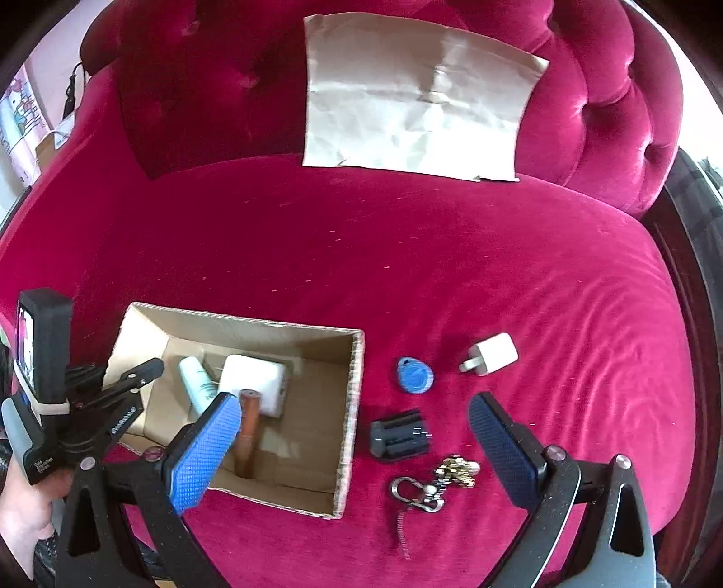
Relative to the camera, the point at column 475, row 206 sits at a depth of 29.8 cm.
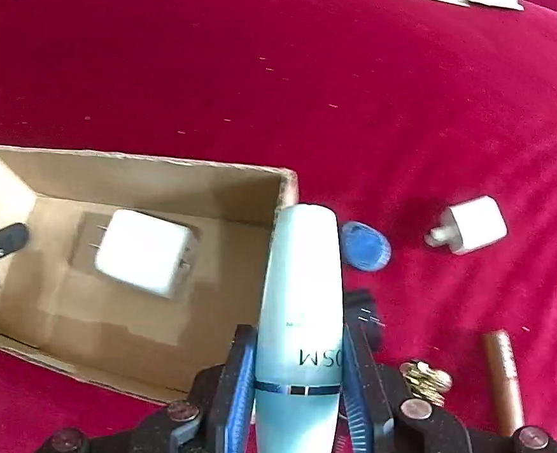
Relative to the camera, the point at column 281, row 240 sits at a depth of 11.7 cm.
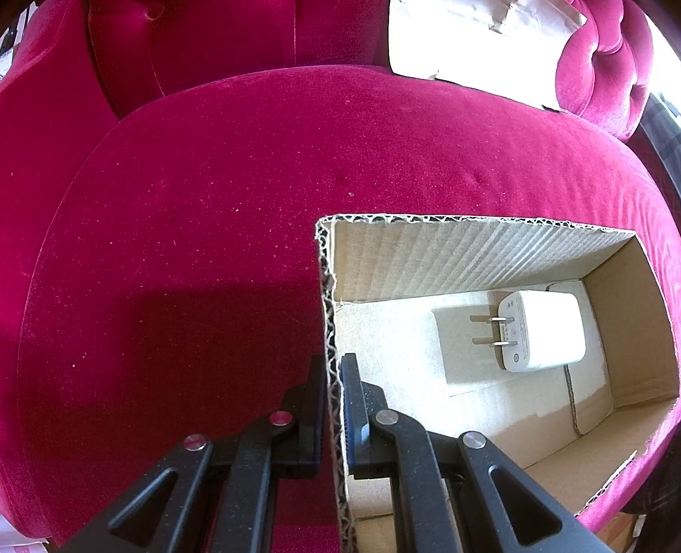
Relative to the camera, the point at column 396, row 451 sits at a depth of 6.2 cm.
